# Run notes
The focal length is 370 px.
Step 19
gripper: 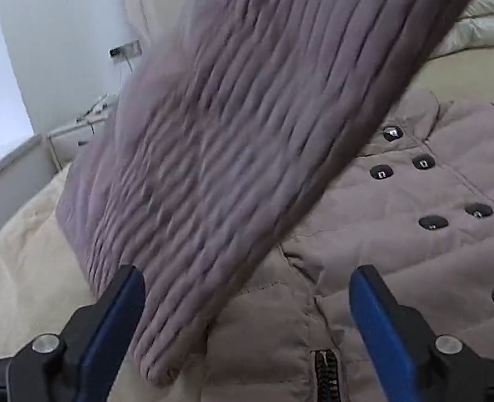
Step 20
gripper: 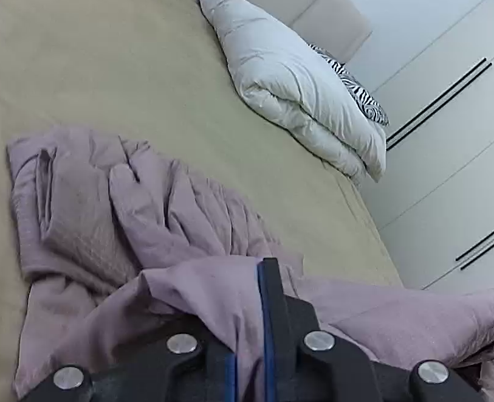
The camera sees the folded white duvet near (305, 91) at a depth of one hundred twenty-three centimetres.
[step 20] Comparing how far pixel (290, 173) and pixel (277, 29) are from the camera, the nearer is pixel (290, 173).
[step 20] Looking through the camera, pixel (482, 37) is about two hundred two centimetres away.
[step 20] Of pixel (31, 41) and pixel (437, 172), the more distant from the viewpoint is pixel (437, 172).
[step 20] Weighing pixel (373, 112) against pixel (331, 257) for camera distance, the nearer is pixel (331, 257).
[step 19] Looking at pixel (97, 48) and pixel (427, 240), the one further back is pixel (97, 48).
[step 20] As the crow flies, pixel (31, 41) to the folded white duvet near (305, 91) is ninety-three centimetres.
